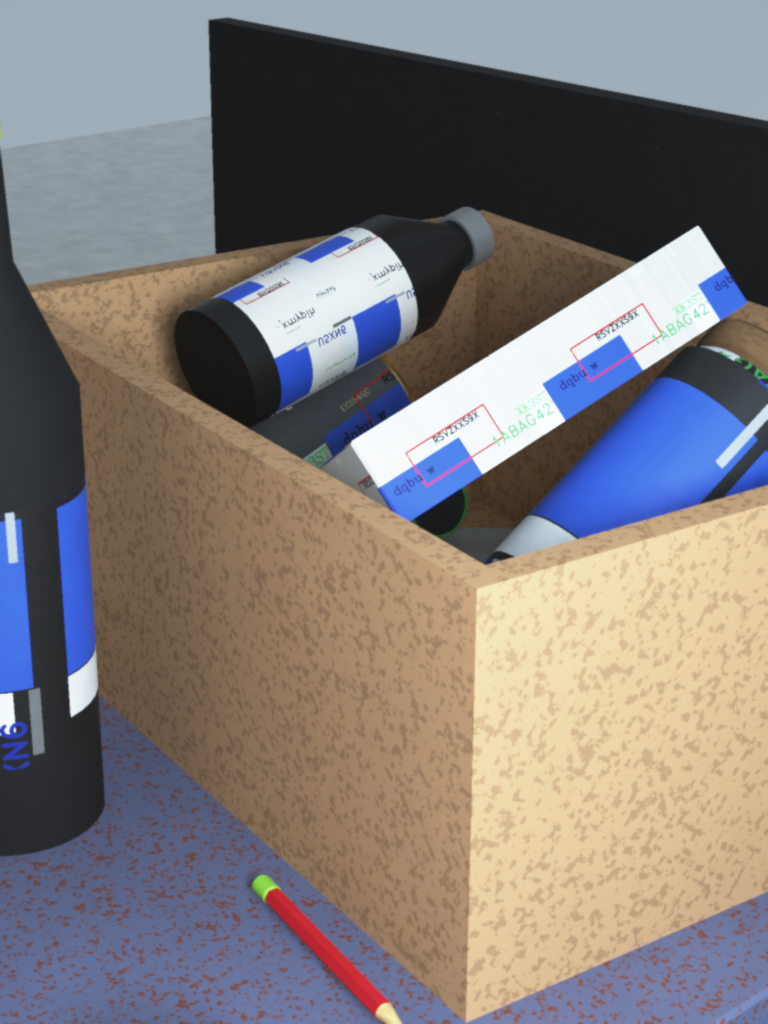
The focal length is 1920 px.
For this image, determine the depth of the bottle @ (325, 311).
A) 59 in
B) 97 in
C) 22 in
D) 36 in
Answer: D)
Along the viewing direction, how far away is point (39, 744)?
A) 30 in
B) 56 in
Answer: A)
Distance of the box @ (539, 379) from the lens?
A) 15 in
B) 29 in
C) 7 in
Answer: B)
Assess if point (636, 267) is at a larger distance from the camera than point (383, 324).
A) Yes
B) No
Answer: B)
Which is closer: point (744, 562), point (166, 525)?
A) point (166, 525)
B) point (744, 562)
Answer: B)
